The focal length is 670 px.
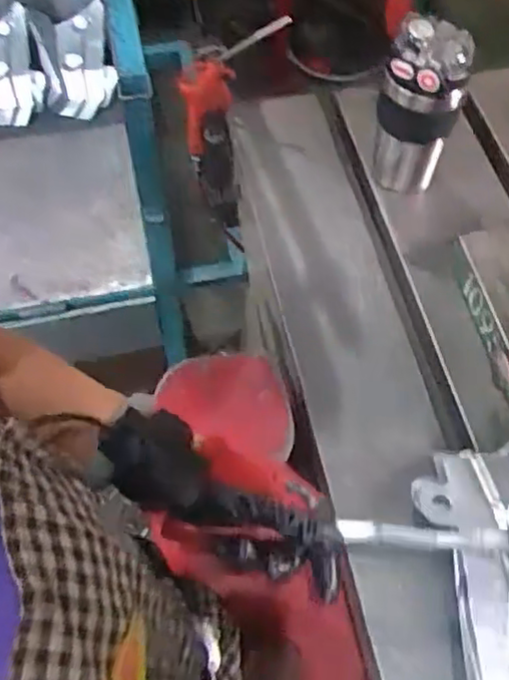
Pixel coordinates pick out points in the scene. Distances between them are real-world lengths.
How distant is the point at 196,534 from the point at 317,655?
142mm

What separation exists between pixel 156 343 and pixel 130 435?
63.7 centimetres

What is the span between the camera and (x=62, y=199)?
1181mm

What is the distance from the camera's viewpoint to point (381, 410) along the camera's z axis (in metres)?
0.62

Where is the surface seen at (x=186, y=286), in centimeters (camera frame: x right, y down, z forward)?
(-10.7, -8.7, 108.5)

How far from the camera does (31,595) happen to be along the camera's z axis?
9.39 inches

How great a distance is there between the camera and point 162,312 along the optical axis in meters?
1.06

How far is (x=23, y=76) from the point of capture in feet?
3.84

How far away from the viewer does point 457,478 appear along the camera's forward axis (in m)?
0.56

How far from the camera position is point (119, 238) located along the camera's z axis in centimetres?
110.4

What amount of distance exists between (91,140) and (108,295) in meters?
0.32

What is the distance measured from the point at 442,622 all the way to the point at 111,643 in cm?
33.9

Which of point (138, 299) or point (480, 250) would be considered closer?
point (480, 250)

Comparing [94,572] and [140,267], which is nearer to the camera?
[94,572]

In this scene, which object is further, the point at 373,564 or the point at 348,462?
the point at 348,462

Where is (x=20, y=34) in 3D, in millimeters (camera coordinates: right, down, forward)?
(-402, -526, 1161)

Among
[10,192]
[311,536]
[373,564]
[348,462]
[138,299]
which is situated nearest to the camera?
[311,536]

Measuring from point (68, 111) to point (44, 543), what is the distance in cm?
108.5

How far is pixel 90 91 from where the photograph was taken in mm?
1186

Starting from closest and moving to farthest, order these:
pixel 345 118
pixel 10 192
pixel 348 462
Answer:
1. pixel 348 462
2. pixel 345 118
3. pixel 10 192

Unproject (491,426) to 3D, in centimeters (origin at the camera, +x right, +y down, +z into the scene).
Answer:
(21.8, 7.9, 61.1)

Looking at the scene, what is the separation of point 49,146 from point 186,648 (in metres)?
1.03

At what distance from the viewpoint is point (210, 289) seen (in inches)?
43.21
